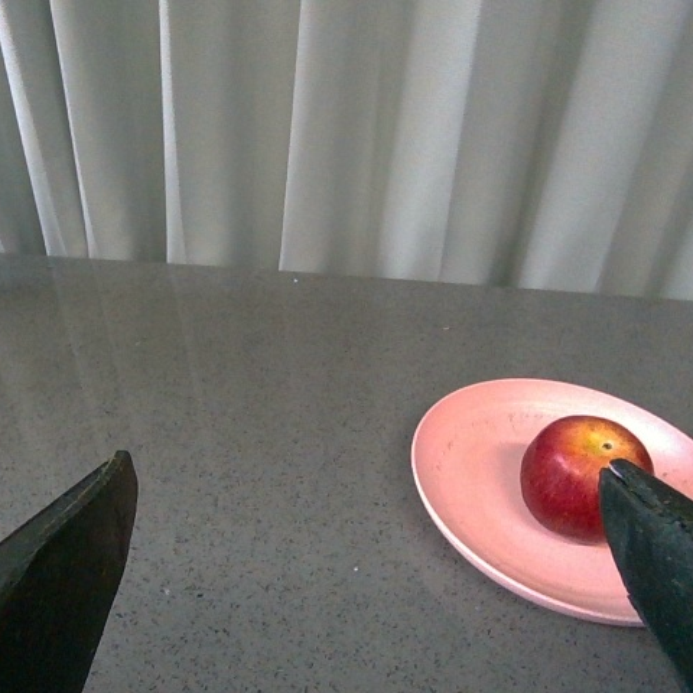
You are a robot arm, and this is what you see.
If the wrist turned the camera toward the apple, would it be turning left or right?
right

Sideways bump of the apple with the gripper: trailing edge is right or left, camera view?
left

